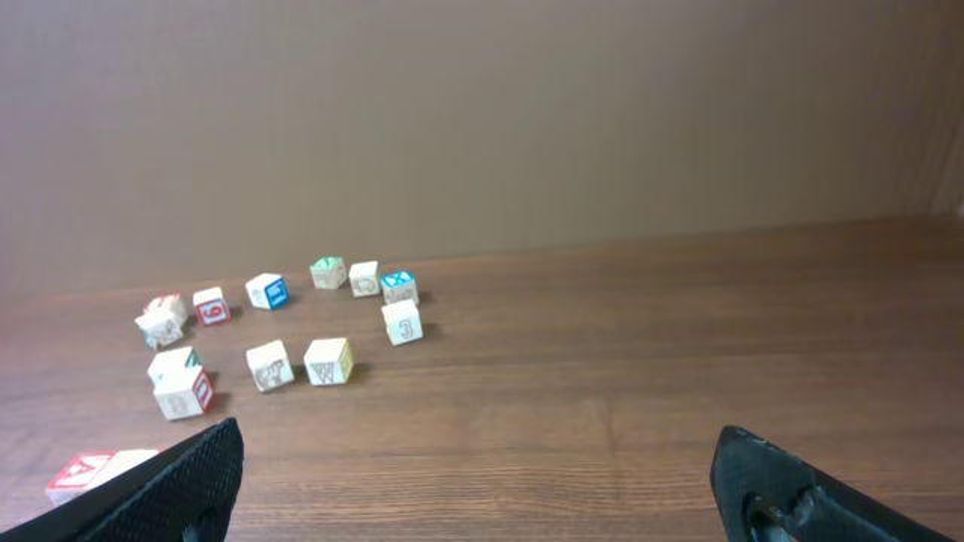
Along the direction of approach, how far does the dog-picture cube located at (402, 322) lie ahead of the tips?
A: 12.9 inches
B: 6.7 inches

A

How far do the fingertips need to slide left or right to match up with the dog-picture cube located at (402, 322)?
A: left by 2.9 inches
B: right by 2.9 inches

A

